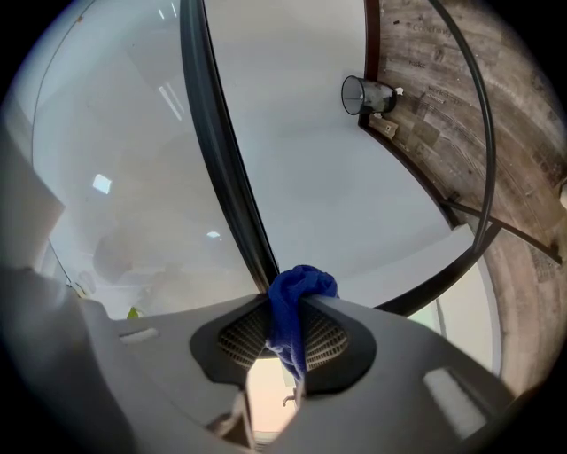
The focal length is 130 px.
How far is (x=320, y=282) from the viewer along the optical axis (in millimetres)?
100

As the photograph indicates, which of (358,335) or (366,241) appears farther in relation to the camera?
(366,241)

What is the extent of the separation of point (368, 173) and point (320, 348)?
2.264 ft

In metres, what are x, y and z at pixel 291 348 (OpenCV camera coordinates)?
(0.008, 0.098, 0.086)

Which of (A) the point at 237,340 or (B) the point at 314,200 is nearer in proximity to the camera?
(A) the point at 237,340

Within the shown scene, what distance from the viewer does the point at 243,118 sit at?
23.67 inches

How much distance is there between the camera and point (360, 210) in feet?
1.554

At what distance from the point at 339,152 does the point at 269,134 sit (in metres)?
0.407

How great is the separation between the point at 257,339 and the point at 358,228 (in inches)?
18.75

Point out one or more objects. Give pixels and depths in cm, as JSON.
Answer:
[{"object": "blue cloth", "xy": [300, 293], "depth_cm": 9.6}]

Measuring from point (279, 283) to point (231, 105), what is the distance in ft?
2.867

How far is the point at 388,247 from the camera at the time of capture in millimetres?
402

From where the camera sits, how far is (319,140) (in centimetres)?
65.3

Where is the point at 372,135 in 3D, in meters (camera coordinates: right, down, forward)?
(0.578, -0.587, 0.663)

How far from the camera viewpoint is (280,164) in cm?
59.6

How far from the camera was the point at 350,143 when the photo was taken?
2.100 ft

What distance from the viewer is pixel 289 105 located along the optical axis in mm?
608

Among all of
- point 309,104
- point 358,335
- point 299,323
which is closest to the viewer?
point 358,335
